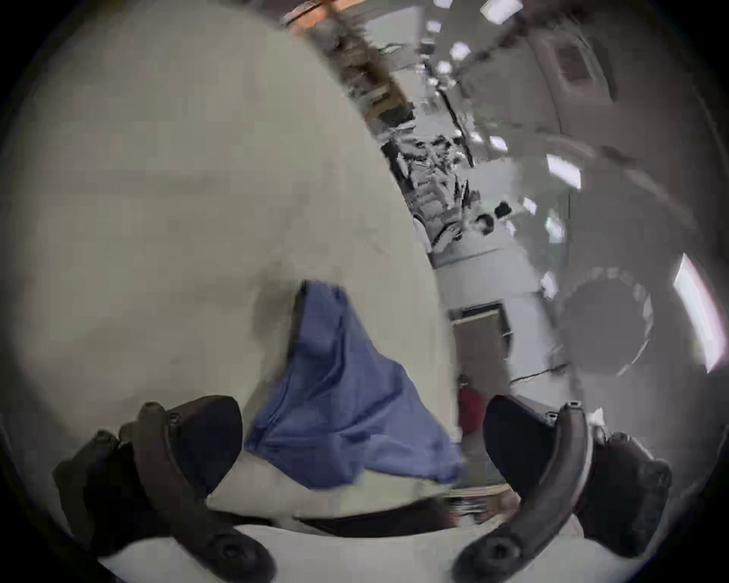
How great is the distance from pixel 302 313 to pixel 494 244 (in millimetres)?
4068

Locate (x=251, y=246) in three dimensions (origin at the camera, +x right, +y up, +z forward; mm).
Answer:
(-79, 32, 136)

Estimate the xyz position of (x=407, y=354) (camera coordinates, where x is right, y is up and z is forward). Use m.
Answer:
(0.093, -0.136, 0.451)

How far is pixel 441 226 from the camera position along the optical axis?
2.623 m

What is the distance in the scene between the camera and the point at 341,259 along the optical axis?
0.253 metres

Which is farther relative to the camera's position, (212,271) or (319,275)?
(319,275)

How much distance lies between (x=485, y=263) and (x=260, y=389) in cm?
373.2

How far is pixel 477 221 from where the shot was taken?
2.330 metres

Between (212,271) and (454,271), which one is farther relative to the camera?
(454,271)

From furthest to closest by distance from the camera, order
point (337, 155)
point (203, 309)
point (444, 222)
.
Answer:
1. point (444, 222)
2. point (337, 155)
3. point (203, 309)

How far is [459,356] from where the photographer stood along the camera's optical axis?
127.6 cm

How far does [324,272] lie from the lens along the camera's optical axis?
0.705ft

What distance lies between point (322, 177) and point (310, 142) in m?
0.056

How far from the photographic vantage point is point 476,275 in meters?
3.138

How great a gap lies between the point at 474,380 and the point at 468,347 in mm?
255

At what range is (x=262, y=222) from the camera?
14.8cm

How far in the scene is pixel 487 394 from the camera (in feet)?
3.302

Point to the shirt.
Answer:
(340,394)
